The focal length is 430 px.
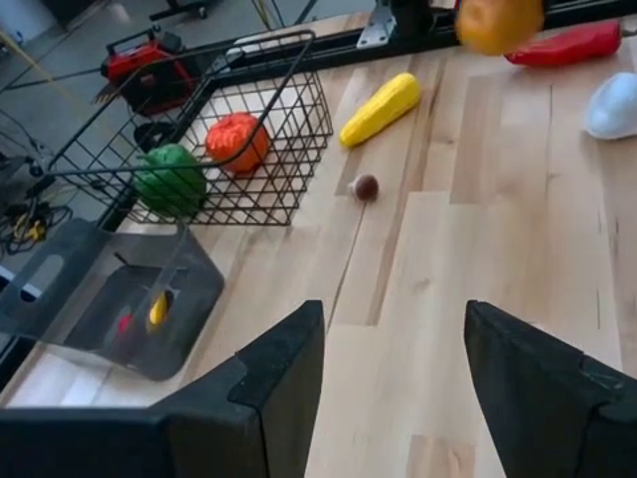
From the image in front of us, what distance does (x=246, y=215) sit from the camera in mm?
520

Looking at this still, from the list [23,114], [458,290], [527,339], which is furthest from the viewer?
[23,114]

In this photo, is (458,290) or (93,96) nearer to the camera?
(458,290)

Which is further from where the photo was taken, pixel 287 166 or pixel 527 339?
pixel 287 166

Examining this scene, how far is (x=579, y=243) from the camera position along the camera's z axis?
0.331 metres

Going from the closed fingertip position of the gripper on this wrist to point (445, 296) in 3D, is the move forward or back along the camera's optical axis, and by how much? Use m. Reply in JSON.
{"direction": "forward", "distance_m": 0.242}

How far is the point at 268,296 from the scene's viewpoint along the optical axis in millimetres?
427

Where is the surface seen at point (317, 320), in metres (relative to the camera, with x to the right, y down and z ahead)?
(0.000, 0.018, 0.094)

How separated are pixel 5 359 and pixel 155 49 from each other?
8.748 ft

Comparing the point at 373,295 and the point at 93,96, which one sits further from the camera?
the point at 93,96

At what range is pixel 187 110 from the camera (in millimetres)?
726

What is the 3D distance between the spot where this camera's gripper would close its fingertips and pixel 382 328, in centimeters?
25.5

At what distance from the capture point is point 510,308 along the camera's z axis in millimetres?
321

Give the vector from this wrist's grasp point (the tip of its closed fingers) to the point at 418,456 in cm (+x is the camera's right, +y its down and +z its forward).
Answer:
(4.8, 12.7, 17.5)

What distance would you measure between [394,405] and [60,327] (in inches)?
15.52

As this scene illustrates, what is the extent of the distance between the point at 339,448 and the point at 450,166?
0.292 metres

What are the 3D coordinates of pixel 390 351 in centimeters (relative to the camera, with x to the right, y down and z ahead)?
(5.8, 9.0, 33.9)

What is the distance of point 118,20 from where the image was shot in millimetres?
4320

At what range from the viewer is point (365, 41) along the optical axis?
0.644 meters

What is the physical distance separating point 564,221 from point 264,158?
372mm

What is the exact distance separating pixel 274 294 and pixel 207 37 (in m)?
3.443

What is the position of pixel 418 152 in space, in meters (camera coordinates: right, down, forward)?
(0.113, -0.097, 0.474)

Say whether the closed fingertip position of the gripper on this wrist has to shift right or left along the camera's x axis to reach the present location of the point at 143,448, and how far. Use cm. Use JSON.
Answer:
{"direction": "left", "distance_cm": 3.5}

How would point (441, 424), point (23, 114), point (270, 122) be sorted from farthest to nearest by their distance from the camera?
point (23, 114) → point (270, 122) → point (441, 424)

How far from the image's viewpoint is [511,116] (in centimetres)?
45.4

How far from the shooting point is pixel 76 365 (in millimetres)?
470

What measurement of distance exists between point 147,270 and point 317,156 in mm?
245
